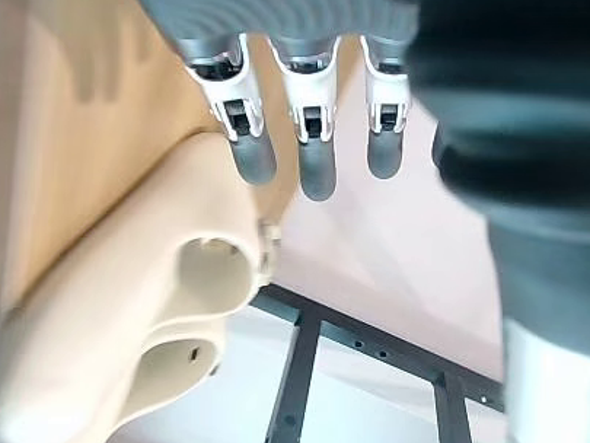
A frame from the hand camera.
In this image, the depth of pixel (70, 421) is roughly 17 centimeters.
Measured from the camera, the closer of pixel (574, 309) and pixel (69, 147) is pixel (574, 309).
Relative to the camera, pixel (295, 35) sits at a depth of 8 centimeters.
